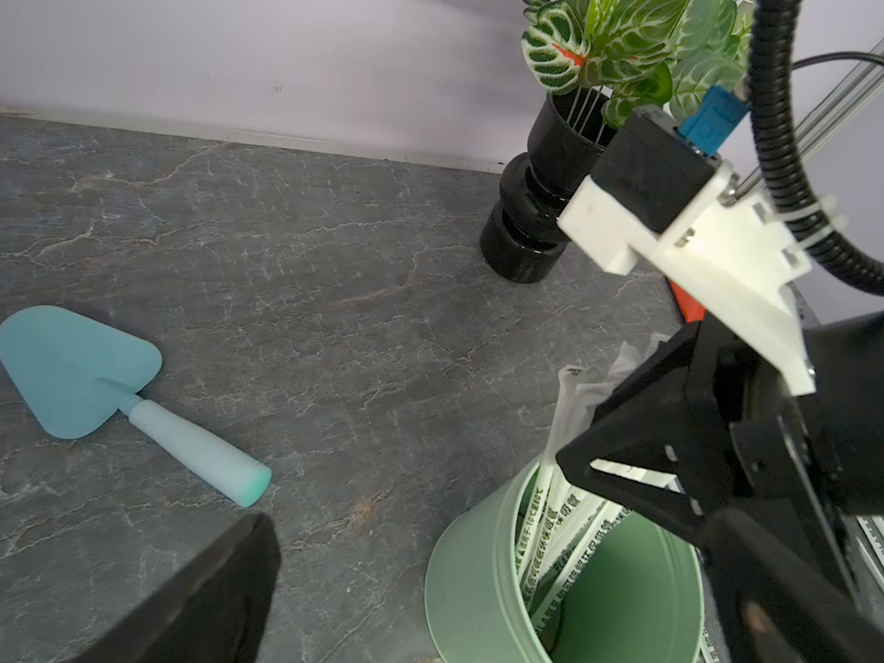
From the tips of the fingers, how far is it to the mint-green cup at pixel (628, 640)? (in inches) approximately 8.1 inches
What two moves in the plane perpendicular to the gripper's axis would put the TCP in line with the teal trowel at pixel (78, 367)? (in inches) left: 11.1 inches, then down: 3.9 inches
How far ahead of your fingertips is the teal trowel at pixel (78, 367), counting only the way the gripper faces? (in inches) approximately 7.5 inches
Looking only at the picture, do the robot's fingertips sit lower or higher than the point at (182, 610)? higher
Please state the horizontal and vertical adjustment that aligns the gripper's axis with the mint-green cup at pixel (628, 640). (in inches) right: 3.1 inches, then down: 7.0 inches
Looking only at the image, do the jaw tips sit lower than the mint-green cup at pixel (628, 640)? no
